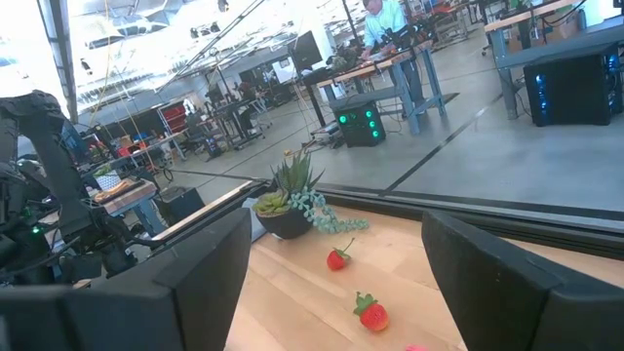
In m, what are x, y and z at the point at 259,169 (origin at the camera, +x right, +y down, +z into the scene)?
(-0.641, -0.089, 3.833)

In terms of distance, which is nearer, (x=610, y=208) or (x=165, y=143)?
(x=610, y=208)

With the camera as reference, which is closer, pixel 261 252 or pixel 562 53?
pixel 261 252

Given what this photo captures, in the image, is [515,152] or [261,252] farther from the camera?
[515,152]

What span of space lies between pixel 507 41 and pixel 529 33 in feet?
0.592

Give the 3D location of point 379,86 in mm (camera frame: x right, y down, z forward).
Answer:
(748, -1005, 3502)

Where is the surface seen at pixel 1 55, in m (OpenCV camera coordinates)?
(-3.091, -1.206, 3.107)

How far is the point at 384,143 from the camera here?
3.650 meters

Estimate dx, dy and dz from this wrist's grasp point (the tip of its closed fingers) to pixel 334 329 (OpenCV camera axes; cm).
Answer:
(1.3, 14.4, 22.4)

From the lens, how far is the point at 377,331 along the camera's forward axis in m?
0.309

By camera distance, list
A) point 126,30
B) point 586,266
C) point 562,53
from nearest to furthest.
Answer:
point 586,266 < point 562,53 < point 126,30

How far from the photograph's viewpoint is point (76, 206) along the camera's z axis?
23.90 inches

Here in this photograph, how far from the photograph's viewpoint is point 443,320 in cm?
29.2

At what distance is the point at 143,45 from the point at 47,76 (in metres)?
1.032

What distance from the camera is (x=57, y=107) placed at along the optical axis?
640 mm

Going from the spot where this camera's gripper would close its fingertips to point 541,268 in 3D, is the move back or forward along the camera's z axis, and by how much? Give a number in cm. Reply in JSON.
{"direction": "back", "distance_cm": 4.4}

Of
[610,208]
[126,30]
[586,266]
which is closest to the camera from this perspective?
[586,266]

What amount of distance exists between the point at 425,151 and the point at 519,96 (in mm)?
954

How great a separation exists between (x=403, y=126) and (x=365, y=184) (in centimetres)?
124.7

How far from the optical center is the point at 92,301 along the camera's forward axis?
0.123ft

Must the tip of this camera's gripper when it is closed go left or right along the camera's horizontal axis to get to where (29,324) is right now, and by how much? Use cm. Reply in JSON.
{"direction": "left", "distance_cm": 4.1}

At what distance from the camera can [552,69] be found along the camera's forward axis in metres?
2.307

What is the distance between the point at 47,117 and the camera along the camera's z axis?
611 millimetres

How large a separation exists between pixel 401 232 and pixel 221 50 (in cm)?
403.1

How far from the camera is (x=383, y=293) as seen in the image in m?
0.351

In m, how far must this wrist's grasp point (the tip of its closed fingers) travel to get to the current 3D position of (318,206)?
0.426

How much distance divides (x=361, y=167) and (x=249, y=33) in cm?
219.2
